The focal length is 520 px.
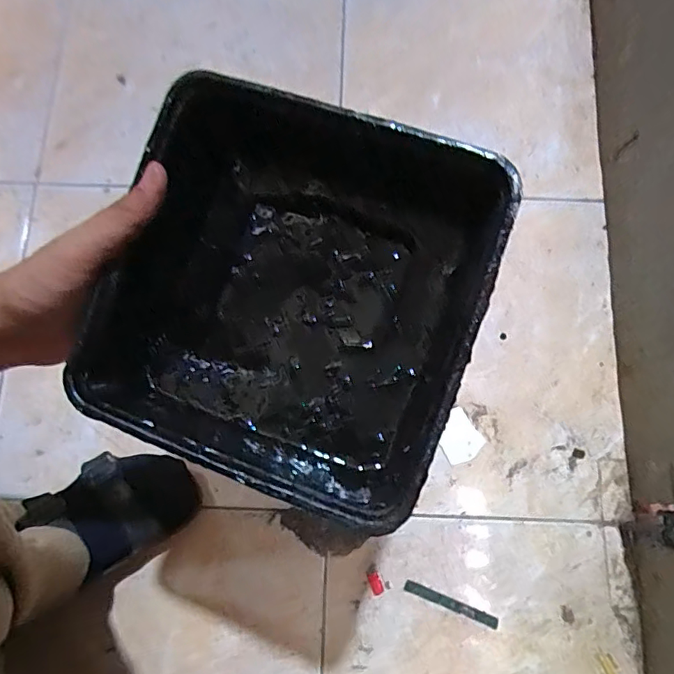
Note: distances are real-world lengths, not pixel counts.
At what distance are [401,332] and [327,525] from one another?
0.348 metres

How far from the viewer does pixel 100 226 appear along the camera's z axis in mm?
269

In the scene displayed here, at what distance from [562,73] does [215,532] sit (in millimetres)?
780

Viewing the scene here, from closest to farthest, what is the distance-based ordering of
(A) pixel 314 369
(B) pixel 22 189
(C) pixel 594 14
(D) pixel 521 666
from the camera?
(A) pixel 314 369 → (D) pixel 521 666 → (B) pixel 22 189 → (C) pixel 594 14

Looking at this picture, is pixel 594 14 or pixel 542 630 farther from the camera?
pixel 594 14

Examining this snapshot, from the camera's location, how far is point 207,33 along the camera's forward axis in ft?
2.503

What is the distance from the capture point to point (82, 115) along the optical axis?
0.717 m

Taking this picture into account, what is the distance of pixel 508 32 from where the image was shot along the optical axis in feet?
2.556

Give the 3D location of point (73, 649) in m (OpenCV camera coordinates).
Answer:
(-0.287, 0.341, 0.556)

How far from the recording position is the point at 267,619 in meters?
0.573

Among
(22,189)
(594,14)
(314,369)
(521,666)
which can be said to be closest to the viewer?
(314,369)

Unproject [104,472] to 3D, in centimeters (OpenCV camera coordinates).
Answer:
(-25.3, 14.7, 55.5)

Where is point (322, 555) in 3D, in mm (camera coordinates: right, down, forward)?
(-17, 248, 588)

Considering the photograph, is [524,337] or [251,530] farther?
[524,337]

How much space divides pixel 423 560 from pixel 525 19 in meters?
0.778

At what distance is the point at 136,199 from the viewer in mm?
267

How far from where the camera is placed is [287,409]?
324 millimetres

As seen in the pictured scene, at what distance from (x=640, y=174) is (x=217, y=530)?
64.9 cm

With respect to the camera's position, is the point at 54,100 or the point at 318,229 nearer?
the point at 318,229

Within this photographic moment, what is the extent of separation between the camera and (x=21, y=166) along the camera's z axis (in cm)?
71.6

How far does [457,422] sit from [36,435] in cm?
50.4

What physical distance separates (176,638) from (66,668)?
4.73 inches

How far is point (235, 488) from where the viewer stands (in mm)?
599
